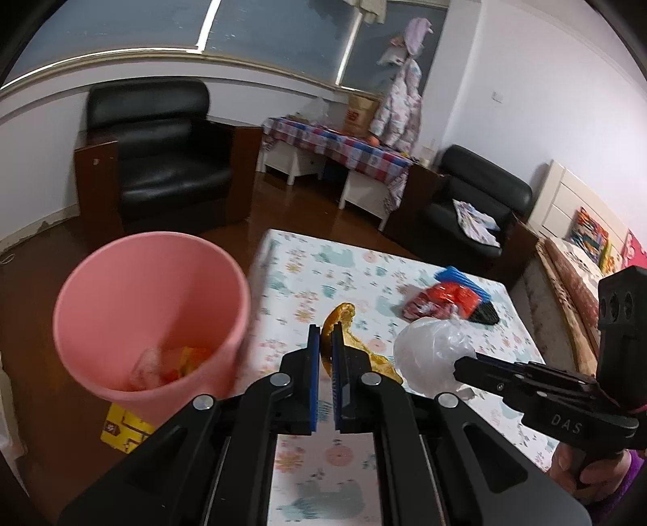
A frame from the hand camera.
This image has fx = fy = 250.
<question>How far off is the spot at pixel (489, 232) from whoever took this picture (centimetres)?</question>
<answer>132.1 cm.</answer>
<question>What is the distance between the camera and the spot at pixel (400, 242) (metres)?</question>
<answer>1.591 m.</answer>
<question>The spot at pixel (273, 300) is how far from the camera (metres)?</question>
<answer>0.281 m.</answer>
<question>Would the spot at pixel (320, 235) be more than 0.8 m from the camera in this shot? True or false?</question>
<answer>True.</answer>
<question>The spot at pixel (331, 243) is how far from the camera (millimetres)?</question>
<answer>406 mm.</answer>
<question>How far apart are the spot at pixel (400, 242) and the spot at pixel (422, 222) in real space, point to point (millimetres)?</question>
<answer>226 mm.</answer>
